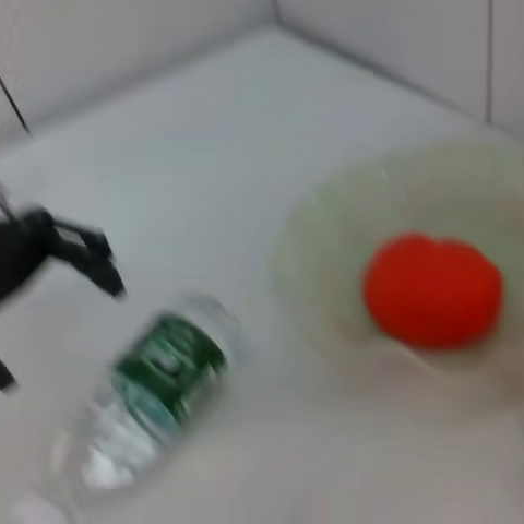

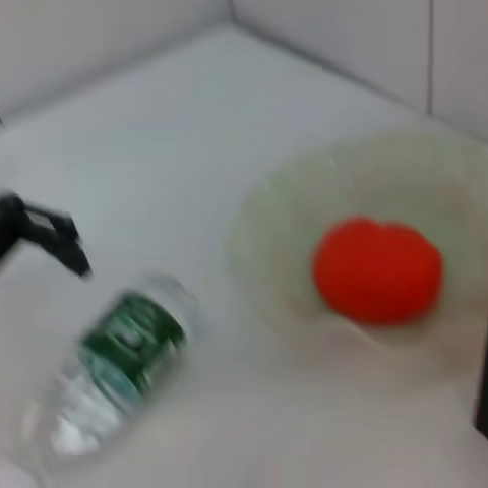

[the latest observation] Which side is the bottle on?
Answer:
left
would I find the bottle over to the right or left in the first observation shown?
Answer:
left
